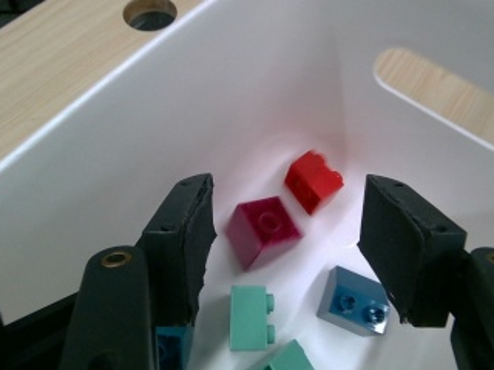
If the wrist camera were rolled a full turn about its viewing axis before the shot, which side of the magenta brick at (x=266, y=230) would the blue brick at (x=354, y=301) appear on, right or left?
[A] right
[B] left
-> A
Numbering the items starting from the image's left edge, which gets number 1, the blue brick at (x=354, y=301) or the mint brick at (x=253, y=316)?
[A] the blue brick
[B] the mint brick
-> B
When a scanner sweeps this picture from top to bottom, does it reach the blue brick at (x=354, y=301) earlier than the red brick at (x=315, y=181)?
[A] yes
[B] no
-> B
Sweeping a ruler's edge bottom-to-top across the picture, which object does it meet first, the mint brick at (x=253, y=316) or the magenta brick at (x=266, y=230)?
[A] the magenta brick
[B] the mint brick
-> B
